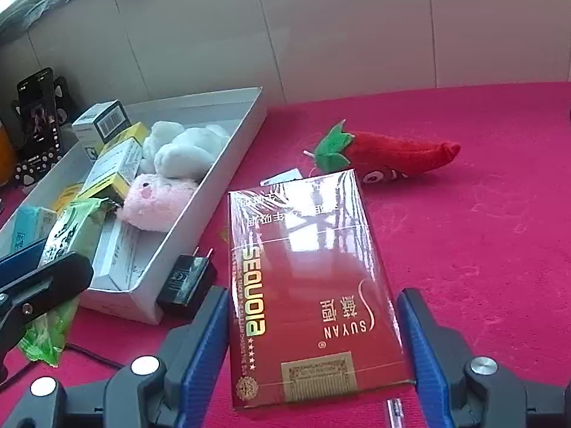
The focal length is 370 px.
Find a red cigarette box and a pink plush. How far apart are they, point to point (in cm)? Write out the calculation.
Red cigarette box: pixel (313, 326), depth: about 10.1 cm
Pink plush: pixel (154, 202), depth: about 27.9 cm
Gap in the image plane: about 13.3 cm
Depth gap = 27.9 - 10.1 = 17.8 cm
Distance = sqrt(gap in the image plane^2 + depth gap^2) = sqrt(13.3^2 + 17.8^2) = 22.2 cm
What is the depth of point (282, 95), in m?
0.469
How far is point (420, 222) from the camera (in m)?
0.271
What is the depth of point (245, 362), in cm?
9.7
